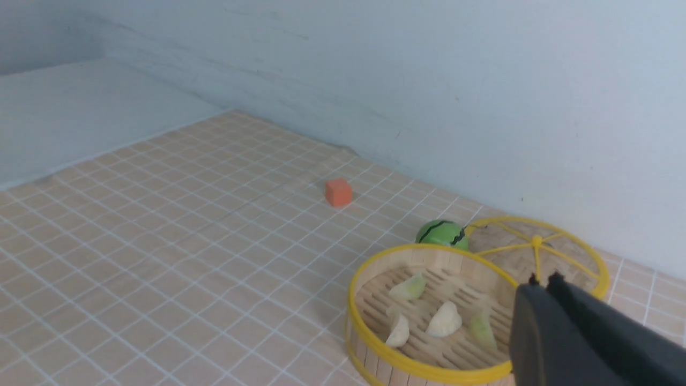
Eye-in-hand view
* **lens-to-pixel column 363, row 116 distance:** 101.1 cm
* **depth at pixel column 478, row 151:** 88.1 cm
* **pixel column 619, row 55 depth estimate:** 68.0 cm
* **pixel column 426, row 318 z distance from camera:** 61.5 cm
